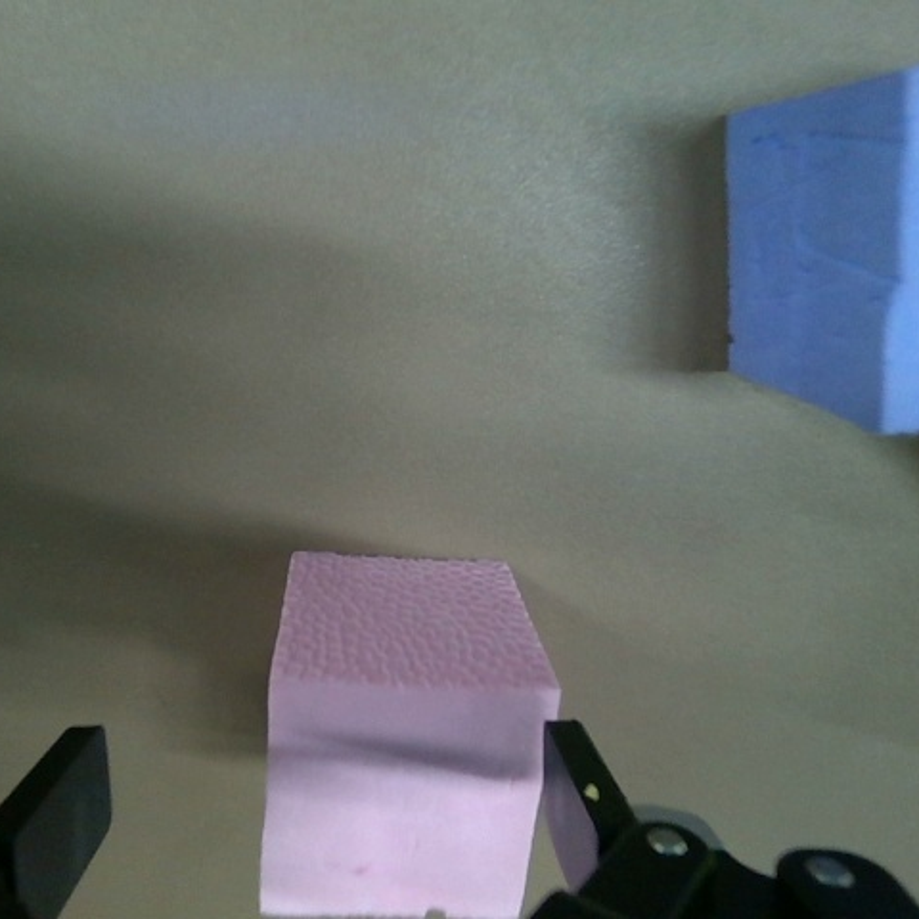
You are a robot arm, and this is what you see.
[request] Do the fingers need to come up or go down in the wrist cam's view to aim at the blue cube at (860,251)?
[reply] up
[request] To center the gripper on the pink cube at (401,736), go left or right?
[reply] right
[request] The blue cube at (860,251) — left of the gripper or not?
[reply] no
